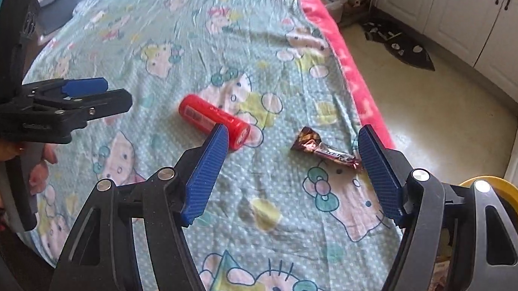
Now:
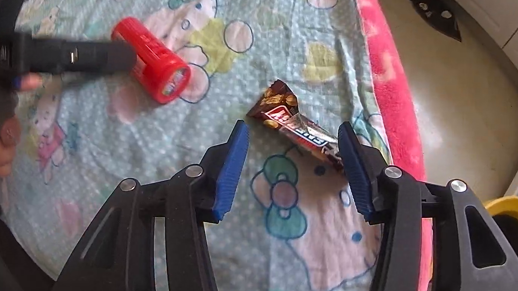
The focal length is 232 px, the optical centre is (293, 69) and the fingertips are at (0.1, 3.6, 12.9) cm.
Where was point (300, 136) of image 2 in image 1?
[325, 154]
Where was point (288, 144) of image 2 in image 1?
[319, 160]
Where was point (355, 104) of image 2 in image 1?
[351, 133]
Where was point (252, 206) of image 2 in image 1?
[306, 197]
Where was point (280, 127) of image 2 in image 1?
[314, 151]
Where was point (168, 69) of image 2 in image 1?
[240, 128]
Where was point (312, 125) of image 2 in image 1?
[330, 147]
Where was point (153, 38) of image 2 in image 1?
[218, 109]
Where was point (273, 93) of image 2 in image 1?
[305, 134]
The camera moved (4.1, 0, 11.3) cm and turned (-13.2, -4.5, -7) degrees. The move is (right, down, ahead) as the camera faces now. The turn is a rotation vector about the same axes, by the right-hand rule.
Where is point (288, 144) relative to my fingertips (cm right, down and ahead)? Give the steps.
In image 1: (319, 160)
Lens distortion: small
Corrected for the turn = (319, 160) rotated by (13.2, 4.5, 7) degrees = (328, 107)
Shift in x = 328 - 288 = 40 px
Pixels from centre = 328 - 293 = 35 px
Depth = (focal length * move right - pixels from centre * move ahead) / shift = (232 * 4.1 - 35 * 11.3) / 40 = (951.2 - 395.5) / 40 = 555.7 / 40 = 13.9 cm
Right of the camera = (x - centre x) * depth / focal length = (288 - 293) * 13.9 / 232 = -0.3 cm
Down from the camera = (y - centre y) * depth / focal length = (144 - 69) * 13.9 / 232 = 4.5 cm
Offset = (right, down, depth) - fingertips = (-0.3, 4.5, 13.9) - (0.1, 3.6, 12.9) = (-0.4, 0.9, 1.0) cm
Between the fingers? maybe
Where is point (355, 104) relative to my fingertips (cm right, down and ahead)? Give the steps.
In image 1: (351, 133)
Lens distortion: too large to triangulate
Depth by eye: about 15.3 cm
Right of the camera = (x - centre x) * depth / focal length = (355 - 293) * 15.3 / 232 = 4.1 cm
Down from the camera = (y - centre y) * depth / focal length = (104 - 69) * 15.3 / 232 = 2.3 cm
Offset = (right, down, depth) - fingertips = (4.1, 2.3, 15.3) - (0.1, 3.6, 12.9) = (4.0, -1.3, 2.4) cm
Between the fingers? no
